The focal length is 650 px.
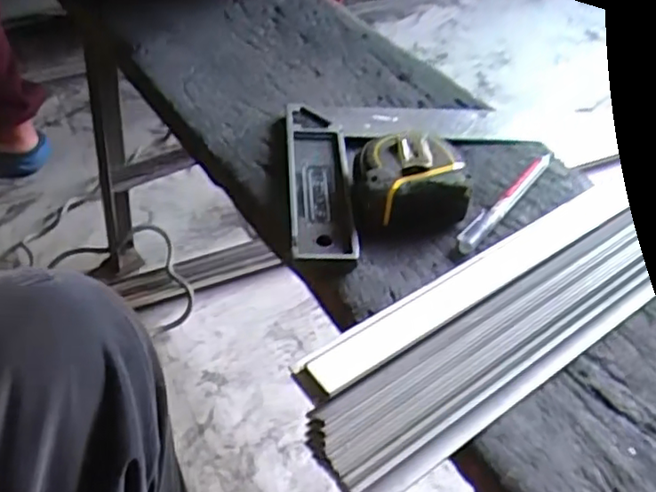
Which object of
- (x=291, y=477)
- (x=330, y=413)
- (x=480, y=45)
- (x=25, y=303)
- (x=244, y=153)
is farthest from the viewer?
(x=480, y=45)

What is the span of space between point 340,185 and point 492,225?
0.12m

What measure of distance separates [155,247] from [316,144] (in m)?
0.49

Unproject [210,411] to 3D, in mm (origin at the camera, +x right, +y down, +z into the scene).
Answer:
(-146, 205, 808)

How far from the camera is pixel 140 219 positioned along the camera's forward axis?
41.77 inches

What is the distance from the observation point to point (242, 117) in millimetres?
568

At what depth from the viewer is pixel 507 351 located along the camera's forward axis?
1.274ft

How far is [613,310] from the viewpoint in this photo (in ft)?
1.39

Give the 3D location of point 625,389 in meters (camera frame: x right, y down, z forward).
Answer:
(0.178, 0.086, 0.392)

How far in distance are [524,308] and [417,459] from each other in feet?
0.41

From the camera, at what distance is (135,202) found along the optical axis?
41.53 inches

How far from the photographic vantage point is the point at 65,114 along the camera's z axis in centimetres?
116.9

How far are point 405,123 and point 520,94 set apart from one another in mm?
840

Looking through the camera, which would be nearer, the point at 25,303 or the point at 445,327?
the point at 25,303

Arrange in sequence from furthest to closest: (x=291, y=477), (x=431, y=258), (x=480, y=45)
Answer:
(x=480, y=45) → (x=291, y=477) → (x=431, y=258)

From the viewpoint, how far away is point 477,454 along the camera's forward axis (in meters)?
0.36

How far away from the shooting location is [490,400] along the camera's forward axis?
0.37 meters

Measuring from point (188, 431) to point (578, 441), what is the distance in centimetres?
53.0

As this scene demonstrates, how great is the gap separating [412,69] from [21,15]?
840mm

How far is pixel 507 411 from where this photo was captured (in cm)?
37.6

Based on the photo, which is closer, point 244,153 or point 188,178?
point 244,153

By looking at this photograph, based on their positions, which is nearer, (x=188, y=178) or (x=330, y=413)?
(x=330, y=413)

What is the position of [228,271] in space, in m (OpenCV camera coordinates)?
(-0.143, 0.036, 0.939)
